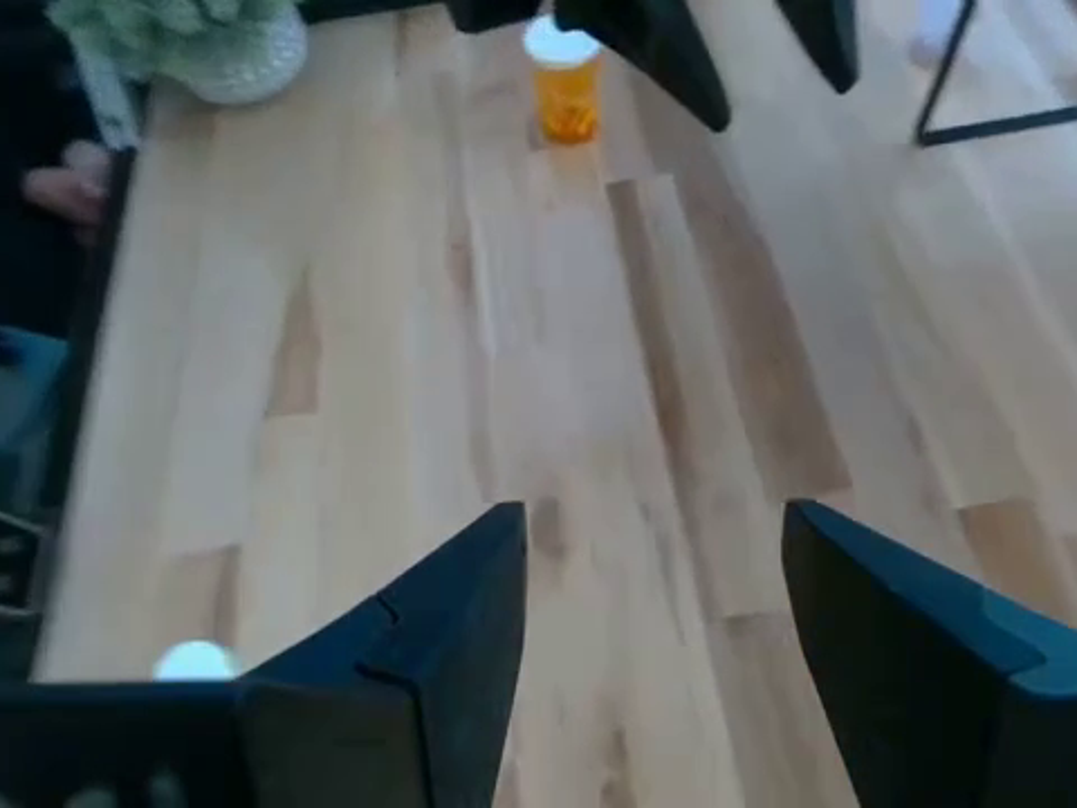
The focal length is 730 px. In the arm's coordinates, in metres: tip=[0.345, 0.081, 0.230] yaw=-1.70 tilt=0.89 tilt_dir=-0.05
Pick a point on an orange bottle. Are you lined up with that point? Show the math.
Orange bottle: pixel (568, 90)
Going straight down, the gripper lands at: (676, 728)
Gap right in the image: about -0.049 m
Gap up in the image: about 0.358 m
Image right, in the arm's axes = (cos(yaw), sin(yaw)) = (cos(-1.70), sin(-1.70)) = (-0.129, -0.992)
Image up, in the arm's axes = (-sin(yaw), cos(yaw)) = (0.992, -0.129)
Move = gap right * image right + gap up * image up = -0.049 * (-0.129, -0.992) + 0.358 * (0.992, -0.129) = (0.361, 0.002) m
New position = tip + move = (0.345, 0.081) + (0.361, 0.002) = (0.706, 0.083) m
Distance to move = sqrt(0.361^2 + 0.002^2) = 0.361 m
Lined up (within 0.02 m)? 0.361 >= 0.02, so no
